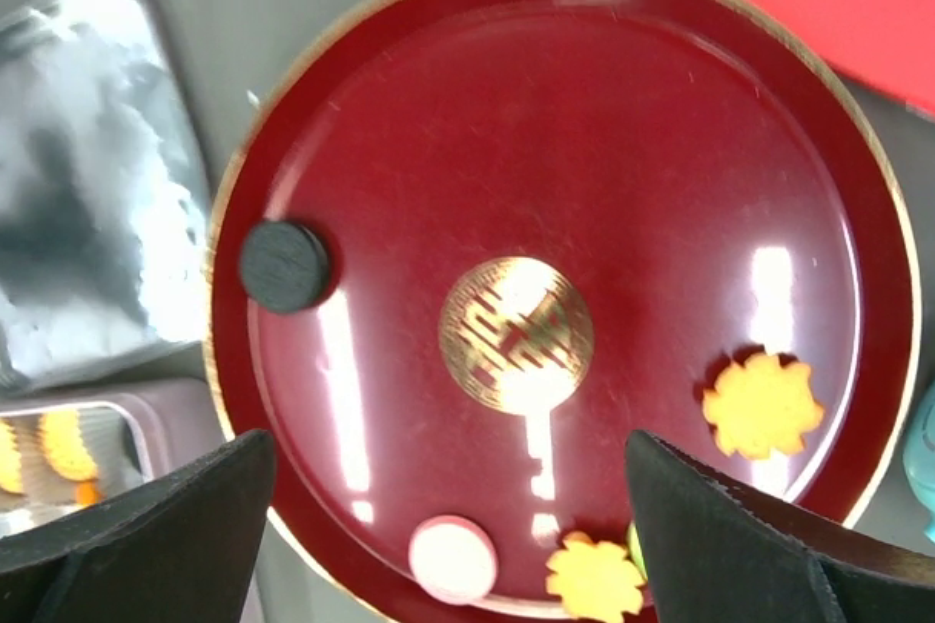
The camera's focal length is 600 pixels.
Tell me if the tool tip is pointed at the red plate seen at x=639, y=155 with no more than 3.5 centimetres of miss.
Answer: no
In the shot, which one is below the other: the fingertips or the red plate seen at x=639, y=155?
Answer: the fingertips
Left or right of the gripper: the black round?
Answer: left
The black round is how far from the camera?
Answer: 28.6 centimetres
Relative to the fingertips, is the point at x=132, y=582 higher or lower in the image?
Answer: lower
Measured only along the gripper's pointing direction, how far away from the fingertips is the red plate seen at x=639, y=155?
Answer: 14.2 centimetres
